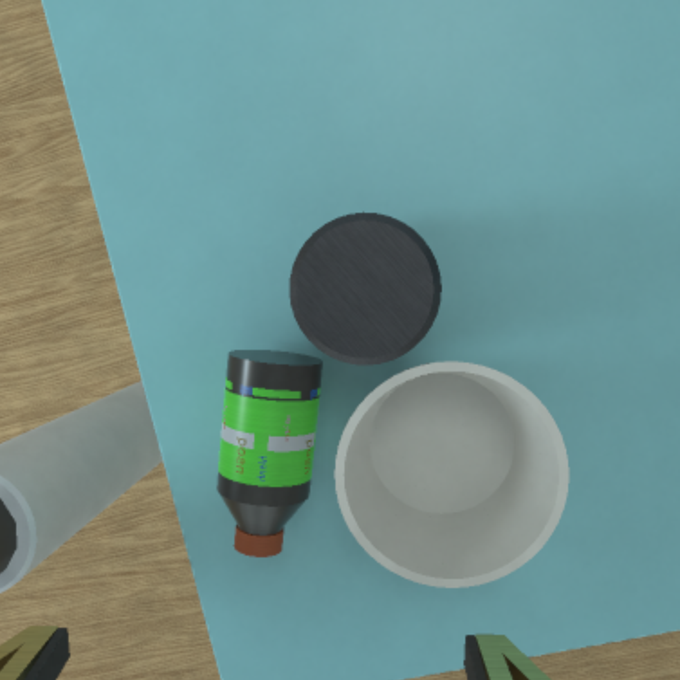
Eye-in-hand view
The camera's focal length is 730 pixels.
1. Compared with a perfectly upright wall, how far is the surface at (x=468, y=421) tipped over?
approx. 90°
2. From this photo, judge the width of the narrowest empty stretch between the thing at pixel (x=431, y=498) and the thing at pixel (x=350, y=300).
approx. 0.011 metres
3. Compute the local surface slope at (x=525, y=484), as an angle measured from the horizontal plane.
approx. 80°
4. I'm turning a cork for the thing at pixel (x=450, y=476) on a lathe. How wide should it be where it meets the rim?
approx. 0.113 metres
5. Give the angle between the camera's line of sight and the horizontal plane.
approx. 83°
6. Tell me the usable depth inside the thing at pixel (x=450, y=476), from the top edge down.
approx. 0.072 metres
